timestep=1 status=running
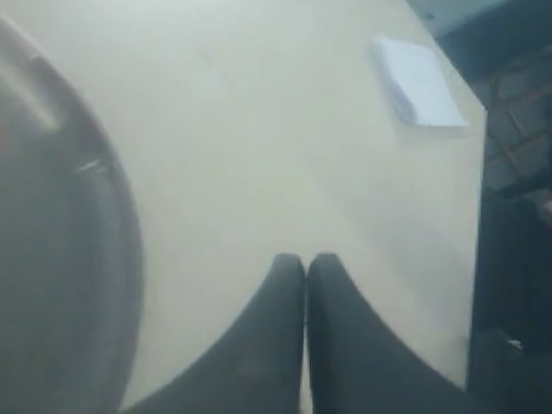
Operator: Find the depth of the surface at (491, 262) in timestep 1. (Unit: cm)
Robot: ~58.1 centimetres
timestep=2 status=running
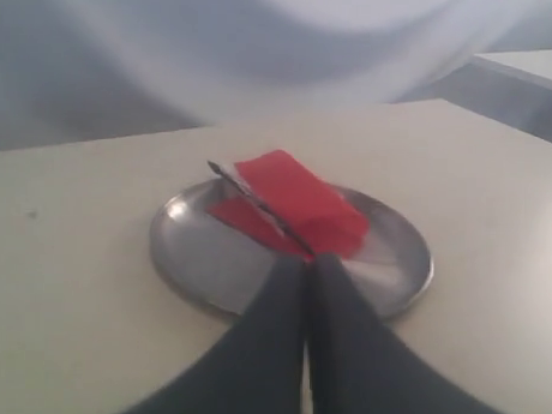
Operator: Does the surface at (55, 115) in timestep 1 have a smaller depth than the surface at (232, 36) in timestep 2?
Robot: Yes
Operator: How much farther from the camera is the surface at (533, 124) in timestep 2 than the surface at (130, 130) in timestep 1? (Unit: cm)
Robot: 137.7 centimetres
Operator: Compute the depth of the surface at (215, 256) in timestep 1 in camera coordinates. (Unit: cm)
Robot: ~34.9 centimetres
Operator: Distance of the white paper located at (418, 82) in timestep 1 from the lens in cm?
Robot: ~61.2 centimetres
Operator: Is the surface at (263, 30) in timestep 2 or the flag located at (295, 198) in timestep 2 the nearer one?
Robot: The flag located at (295, 198) in timestep 2
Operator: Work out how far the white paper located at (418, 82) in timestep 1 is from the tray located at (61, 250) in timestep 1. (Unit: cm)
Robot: ~43.7 centimetres
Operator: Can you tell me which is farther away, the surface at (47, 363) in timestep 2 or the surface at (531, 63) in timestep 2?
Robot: The surface at (531, 63) in timestep 2
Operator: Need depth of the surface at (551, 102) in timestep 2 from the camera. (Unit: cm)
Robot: ~163.2 centimetres
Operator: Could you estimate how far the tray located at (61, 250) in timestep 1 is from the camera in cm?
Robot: ~28.7 centimetres
